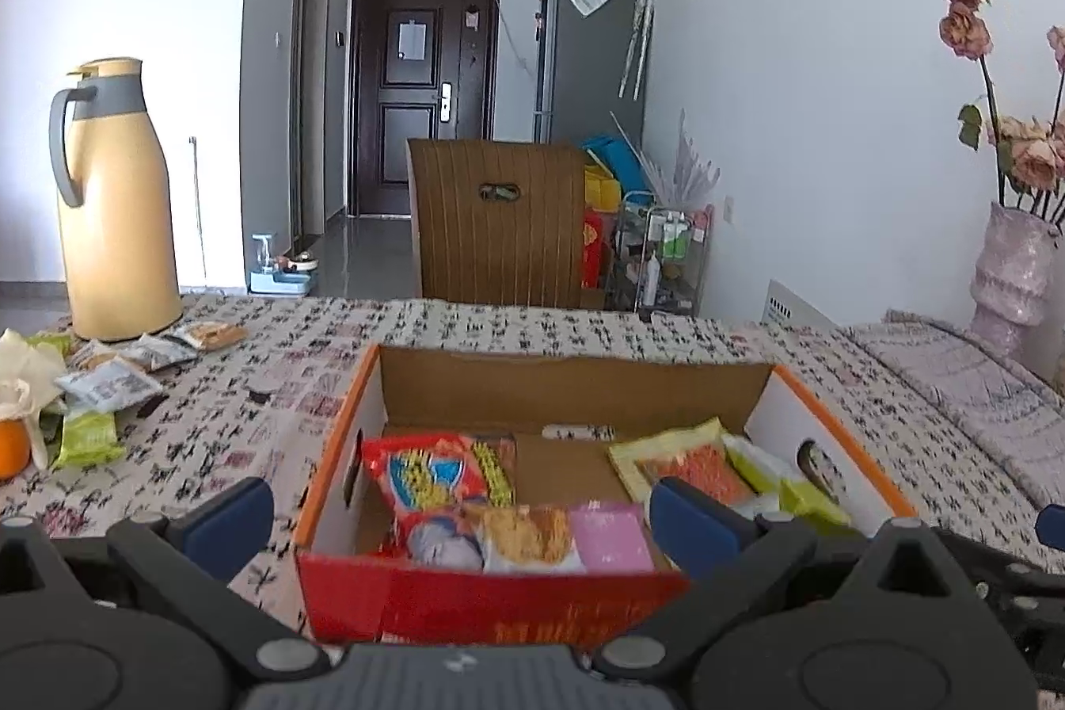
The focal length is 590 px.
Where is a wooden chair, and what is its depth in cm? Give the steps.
Position in the image: (499, 219)
Edges: (411, 222), (583, 225)
Span in the image = √((583 - 411)² + (225 - 222)²) = 172 px
True span ≈ 37.3 cm
Distance from the camera = focal length × true span / span in the image = 590 × 37.3 / 172 = 127.9 cm
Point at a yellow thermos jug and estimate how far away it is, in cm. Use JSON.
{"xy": [115, 204], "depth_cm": 53.5}
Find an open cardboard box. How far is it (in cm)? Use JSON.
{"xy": [340, 433], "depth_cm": 32.0}
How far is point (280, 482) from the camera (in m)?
0.383
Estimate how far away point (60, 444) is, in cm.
38.4
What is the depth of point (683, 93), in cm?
227.4
